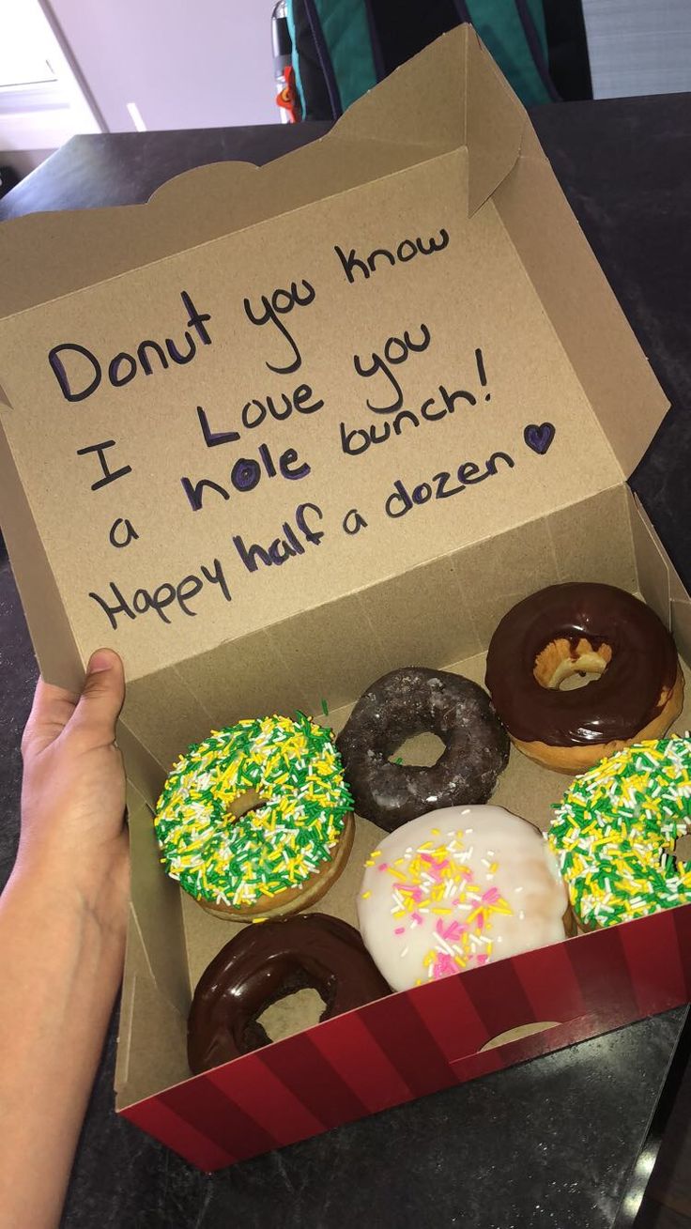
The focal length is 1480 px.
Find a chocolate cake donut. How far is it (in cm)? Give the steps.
Location: (273, 979)
Edges: (187, 1029), (361, 941)
Size in pixels = sqrt((361 - 187)**2 + (1029 - 941)**2) = 195 px
Actual size ~ 8.1 cm
Depth = focal length * actual size / size in pixels = 1480 * 8.1 / 195 = 61.5 cm
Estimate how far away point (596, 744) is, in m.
0.644
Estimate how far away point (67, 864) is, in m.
0.631
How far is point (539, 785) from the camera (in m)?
0.679
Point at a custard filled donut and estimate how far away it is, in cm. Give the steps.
Location: (459, 895)
Edges: (360, 925), (557, 866)
Size in pixels = sqrt((557 - 360)**2 + (925 - 866)**2) = 206 px
Actual size ~ 8.5 cm
Depth = focal length * actual size / size in pixels = 1480 * 8.5 / 206 = 61.1 cm
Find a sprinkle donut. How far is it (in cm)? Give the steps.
Location: (256, 819)
Edges: (199, 902), (320, 728)
Size in pixels = sqrt((320 - 199)**2 + (902 - 728)**2) = 212 px
Actual size ~ 9.4 cm
Depth = focal length * actual size / size in pixels = 1480 * 9.4 / 212 = 65.6 cm
